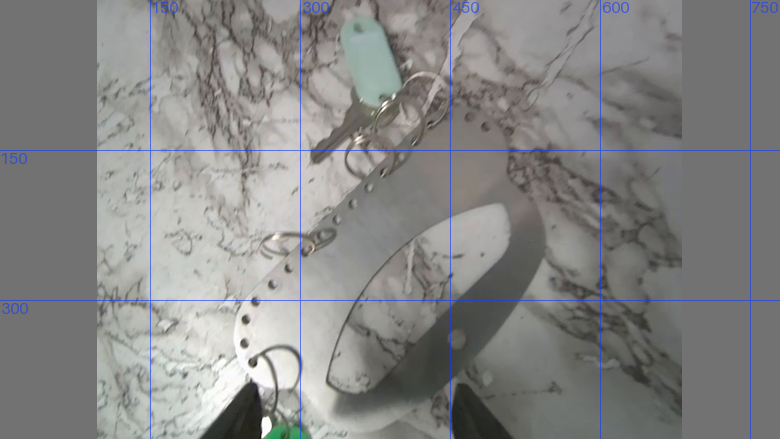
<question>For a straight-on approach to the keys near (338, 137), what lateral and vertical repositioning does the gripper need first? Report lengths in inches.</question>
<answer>left: 0.3, up: 2.0</answer>
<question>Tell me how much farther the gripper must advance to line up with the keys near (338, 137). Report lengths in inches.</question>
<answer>3.8</answer>
